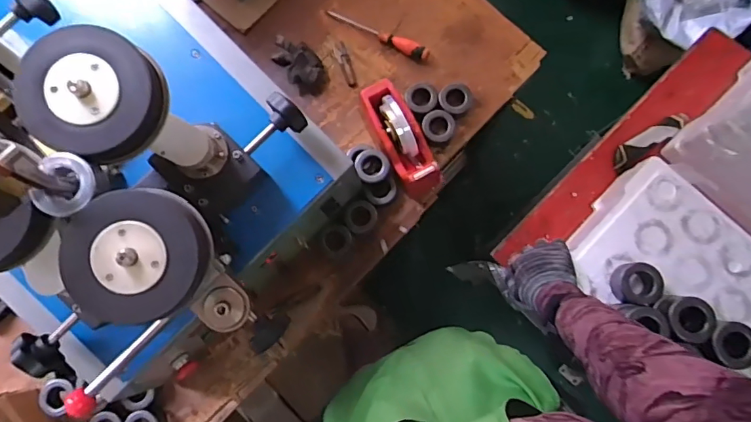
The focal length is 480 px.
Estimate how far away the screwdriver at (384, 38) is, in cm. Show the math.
Edge pixels: (329, 10), (426, 60)
Physical span across the line of sight ≈ 21.3 cm
Apparent span = sqrt((426 - 329)^2 + (60 - 10)^2) = 109 px
Distance from the camera = focal length * physical span / apparent span = 480 * 21.3 / 109 = 93.8 cm
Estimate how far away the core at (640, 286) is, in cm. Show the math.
Edge pixels: (609, 283), (664, 283)
Physical span across the line of sight ≈ 8.1 cm
Apparent span = 664 - 609 = 55 px
Distance from the camera = focal length * physical span / apparent span = 480 * 8.1 / 55 = 70.7 cm
